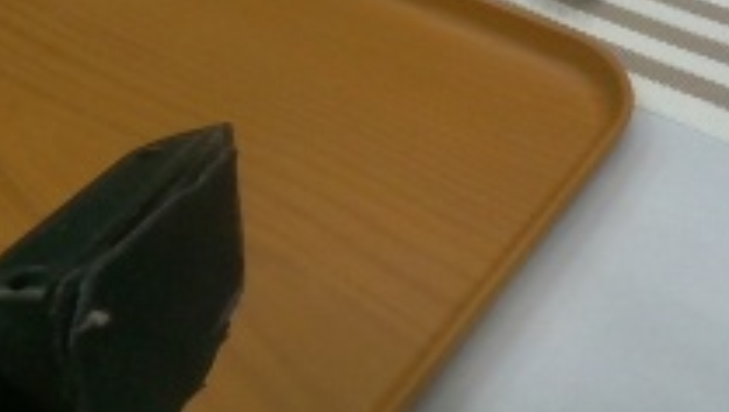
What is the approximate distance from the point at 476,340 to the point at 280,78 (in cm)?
11.7

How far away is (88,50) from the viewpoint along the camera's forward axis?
0.914 ft

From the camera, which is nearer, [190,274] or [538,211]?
[190,274]

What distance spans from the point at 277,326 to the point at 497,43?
0.124 metres

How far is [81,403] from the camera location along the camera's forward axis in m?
0.067

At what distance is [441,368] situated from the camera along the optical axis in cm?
17.8

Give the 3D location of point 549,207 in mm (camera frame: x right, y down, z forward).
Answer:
(50, 1, 199)

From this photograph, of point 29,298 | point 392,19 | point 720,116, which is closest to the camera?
point 29,298

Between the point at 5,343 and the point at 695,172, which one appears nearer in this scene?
the point at 5,343

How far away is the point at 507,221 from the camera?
8.26 inches

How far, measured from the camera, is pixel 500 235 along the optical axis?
0.207m

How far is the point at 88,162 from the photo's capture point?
0.795 feet

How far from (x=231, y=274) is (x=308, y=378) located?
0.331 feet

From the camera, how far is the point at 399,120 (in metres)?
0.240

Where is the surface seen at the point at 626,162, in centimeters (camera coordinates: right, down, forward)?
(8.0, -1.3, 22.3)

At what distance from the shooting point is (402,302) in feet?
0.647

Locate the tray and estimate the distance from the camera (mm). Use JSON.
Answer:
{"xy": [99, 57], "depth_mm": 275}

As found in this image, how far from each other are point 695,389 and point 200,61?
18.9 cm
